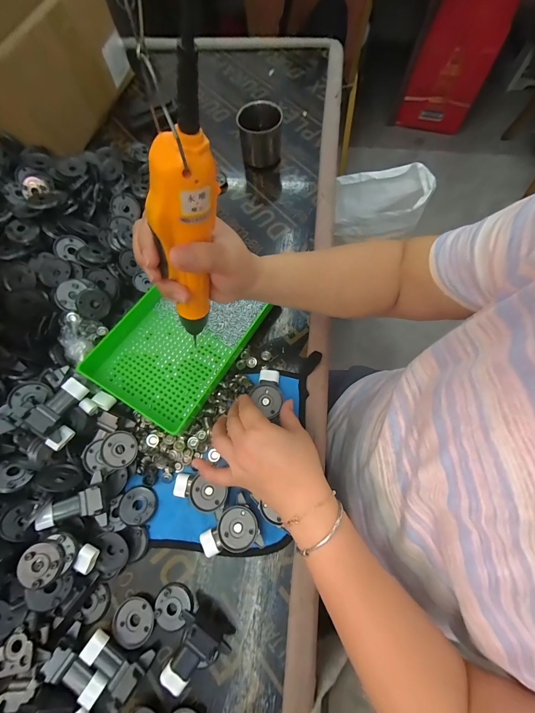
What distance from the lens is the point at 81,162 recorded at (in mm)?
476

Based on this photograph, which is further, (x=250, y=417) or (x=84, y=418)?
(x=84, y=418)

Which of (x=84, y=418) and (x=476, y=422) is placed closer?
(x=476, y=422)

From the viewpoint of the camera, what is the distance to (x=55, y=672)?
0.286 metres

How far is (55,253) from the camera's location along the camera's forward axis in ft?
1.373

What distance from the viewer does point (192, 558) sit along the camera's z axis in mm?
333

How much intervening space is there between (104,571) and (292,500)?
0.789ft

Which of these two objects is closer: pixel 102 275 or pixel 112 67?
pixel 102 275

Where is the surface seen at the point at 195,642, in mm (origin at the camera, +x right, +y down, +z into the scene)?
(-70, 279, 282)

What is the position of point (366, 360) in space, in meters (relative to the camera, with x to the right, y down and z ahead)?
(0.438, 0.019, 1.284)

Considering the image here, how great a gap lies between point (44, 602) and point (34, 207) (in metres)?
0.487

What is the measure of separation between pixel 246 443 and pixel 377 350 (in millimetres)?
1108

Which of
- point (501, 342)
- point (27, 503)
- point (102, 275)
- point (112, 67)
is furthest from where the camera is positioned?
point (112, 67)

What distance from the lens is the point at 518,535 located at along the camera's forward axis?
192 mm

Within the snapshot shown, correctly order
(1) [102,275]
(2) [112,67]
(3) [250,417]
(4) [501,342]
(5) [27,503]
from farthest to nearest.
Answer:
1. (2) [112,67]
2. (1) [102,275]
3. (5) [27,503]
4. (3) [250,417]
5. (4) [501,342]

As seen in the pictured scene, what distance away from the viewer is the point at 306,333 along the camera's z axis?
0.416 meters

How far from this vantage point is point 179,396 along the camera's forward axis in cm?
36.5

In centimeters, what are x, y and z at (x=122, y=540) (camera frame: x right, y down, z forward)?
(-16.4, 20.8, 32.7)

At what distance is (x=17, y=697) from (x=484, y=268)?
585 mm

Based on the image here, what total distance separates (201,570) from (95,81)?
86.4 centimetres

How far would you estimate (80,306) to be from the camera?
38.6 cm

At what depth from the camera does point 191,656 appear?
11.32 inches

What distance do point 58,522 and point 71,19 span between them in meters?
0.788
